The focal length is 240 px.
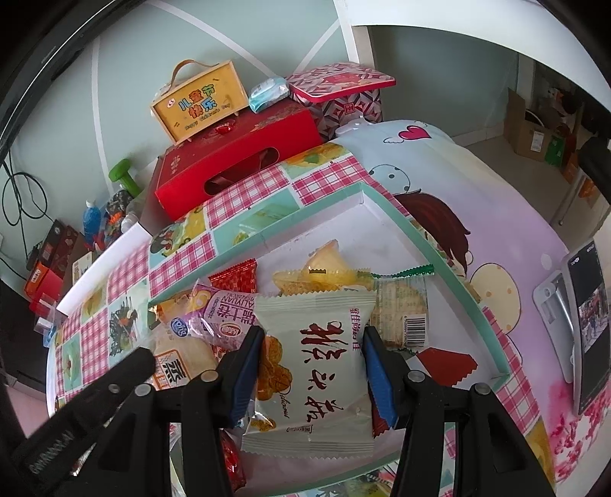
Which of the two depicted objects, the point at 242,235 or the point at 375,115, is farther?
the point at 375,115

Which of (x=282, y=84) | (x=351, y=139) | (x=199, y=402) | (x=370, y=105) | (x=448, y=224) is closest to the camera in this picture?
(x=199, y=402)

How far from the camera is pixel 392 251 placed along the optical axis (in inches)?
8.46

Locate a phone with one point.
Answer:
[588, 325]

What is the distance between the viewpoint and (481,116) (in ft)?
2.516

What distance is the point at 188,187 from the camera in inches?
14.97

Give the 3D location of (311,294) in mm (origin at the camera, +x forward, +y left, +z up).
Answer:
(122, -1, -13)

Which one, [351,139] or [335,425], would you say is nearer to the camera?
[335,425]

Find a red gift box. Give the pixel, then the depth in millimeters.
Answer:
(237, 152), 378 millimeters

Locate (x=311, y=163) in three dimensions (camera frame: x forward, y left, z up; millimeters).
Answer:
(302, -3, 147)

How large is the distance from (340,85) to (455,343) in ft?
1.544

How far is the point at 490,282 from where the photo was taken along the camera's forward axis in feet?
0.560

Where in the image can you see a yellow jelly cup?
(325, 267)

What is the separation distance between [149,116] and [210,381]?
67.2 cm

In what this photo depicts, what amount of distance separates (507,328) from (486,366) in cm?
4.3

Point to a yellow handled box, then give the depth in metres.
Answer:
(199, 111), 0.399 metres

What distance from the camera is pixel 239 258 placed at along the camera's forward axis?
0.249m

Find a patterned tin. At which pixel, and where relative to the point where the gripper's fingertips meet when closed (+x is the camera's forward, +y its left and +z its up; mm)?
(339, 91), offset (213, -55, 367)

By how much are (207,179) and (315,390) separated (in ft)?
1.352

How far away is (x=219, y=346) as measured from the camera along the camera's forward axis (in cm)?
17.0

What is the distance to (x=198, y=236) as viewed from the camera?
0.299 m

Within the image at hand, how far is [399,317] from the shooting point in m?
0.164
